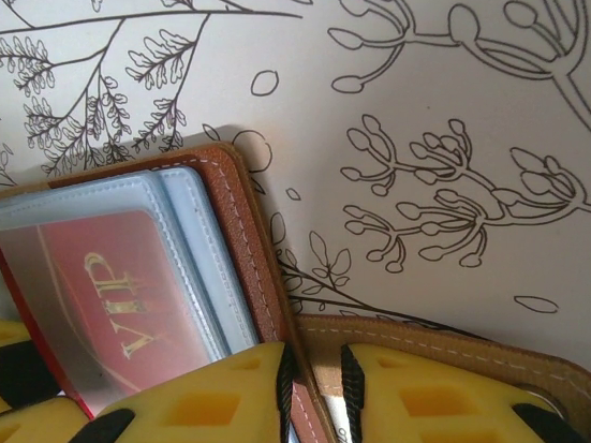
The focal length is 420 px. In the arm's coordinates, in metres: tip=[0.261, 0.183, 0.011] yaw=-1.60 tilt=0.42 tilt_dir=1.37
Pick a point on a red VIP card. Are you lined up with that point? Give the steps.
Red VIP card: pixel (105, 308)
Where the gripper would land: (322, 357)
Offset right in the picture: about -0.051 m
Offset up in the picture: about 0.007 m
Picture right, in the arm's axes = (cos(yaw), sin(yaw)) = (cos(-1.60), sin(-1.60)) = (-0.029, -1.000)
Picture up, in the arm's axes = (-sin(yaw), cos(yaw)) = (1.000, -0.029)
Move = offset right * picture right + offset up * picture up = -0.051 * (-0.029, -1.000) + 0.007 * (1.000, -0.029) = (0.008, 0.051) m
Goal = tip + move = (0.261, 0.183) + (0.008, 0.051) = (0.269, 0.234) m
Distance to move = sqrt(0.008^2 + 0.051^2) = 0.052 m
Lined up (within 0.02 m)? 0.052 >= 0.02, so no
